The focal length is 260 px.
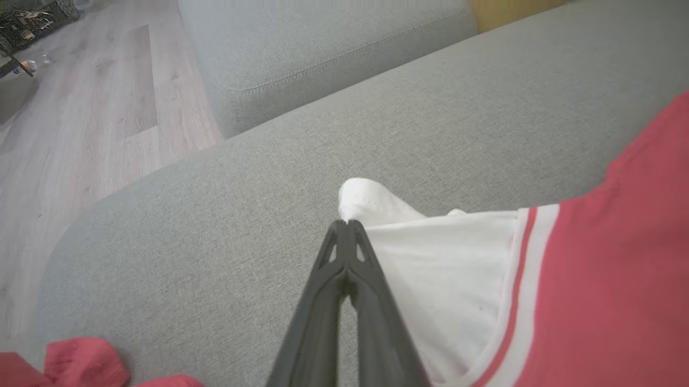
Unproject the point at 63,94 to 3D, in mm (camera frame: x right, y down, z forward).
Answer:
(-1401, -557, 1234)

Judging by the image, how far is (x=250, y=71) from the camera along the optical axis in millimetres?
441

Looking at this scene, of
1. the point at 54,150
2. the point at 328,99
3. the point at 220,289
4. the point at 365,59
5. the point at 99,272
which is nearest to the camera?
the point at 220,289

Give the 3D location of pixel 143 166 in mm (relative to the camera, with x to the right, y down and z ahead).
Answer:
(-663, -130, 854)

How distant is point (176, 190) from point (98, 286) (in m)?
0.107

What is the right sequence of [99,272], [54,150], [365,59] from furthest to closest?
[54,150]
[365,59]
[99,272]

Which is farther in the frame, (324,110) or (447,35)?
(447,35)

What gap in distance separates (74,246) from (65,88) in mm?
1662

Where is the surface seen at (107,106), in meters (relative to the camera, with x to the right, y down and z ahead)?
(-1.032, -0.435, 1.105)

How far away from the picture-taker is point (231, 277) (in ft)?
0.666

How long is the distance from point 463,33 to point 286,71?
1.258 feet

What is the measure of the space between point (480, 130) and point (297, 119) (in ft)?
0.653

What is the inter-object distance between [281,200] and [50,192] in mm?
1126

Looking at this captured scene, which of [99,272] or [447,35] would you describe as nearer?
[99,272]

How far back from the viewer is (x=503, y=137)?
0.784ft

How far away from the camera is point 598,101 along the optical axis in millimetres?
249

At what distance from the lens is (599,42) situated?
0.309 m

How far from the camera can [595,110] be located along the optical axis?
24.3 cm

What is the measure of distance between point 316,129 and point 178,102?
1.041 meters

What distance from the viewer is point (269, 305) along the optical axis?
0.614ft

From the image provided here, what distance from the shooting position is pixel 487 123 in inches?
9.87

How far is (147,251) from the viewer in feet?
0.753
